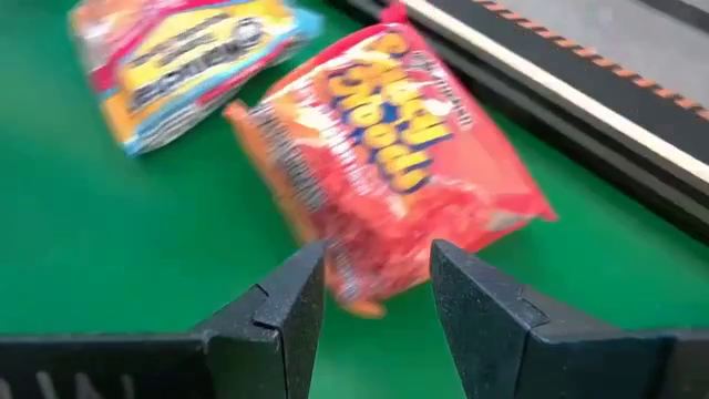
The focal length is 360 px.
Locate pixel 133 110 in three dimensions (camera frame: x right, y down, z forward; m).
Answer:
(-0.130, -0.053, 0.212)

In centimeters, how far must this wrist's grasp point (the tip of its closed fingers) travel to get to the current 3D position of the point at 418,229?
5.8

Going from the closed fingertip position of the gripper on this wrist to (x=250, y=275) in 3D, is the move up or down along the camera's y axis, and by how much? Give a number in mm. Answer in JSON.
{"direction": "down", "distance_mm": 25}

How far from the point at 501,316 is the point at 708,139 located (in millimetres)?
214

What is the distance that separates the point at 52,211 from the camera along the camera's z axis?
22.7 cm

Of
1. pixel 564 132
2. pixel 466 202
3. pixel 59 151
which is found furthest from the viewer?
pixel 59 151

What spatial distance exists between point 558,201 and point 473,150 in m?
0.067

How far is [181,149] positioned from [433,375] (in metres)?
0.198

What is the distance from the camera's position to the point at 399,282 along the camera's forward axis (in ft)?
0.552

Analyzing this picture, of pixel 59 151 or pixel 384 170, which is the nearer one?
pixel 384 170

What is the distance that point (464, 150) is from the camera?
17.0cm

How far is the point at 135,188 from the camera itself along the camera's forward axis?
0.225 metres

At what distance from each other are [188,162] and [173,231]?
4.4 cm

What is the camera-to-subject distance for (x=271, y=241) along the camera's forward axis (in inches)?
8.17

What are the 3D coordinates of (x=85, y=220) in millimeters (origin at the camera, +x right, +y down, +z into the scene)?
(-166, 13, 223)

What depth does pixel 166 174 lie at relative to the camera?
225 millimetres

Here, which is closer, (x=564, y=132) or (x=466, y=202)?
(x=466, y=202)

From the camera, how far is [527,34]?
22.0cm

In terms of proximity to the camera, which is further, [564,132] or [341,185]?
[564,132]

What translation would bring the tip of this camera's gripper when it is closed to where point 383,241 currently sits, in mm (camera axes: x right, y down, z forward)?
(4, 0, 54)

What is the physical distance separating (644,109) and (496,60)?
0.283 ft

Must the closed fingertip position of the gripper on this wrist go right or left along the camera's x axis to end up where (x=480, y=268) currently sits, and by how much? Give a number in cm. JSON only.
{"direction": "right", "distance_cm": 1.9}

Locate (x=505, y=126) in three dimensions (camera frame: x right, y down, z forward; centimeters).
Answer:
(9.0, -4.2, 21.2)

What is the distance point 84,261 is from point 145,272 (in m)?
0.041

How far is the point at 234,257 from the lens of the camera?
20.7 cm

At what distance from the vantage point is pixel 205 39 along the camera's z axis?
0.700 feet

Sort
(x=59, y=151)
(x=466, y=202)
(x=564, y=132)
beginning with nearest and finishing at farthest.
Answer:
(x=466, y=202), (x=564, y=132), (x=59, y=151)
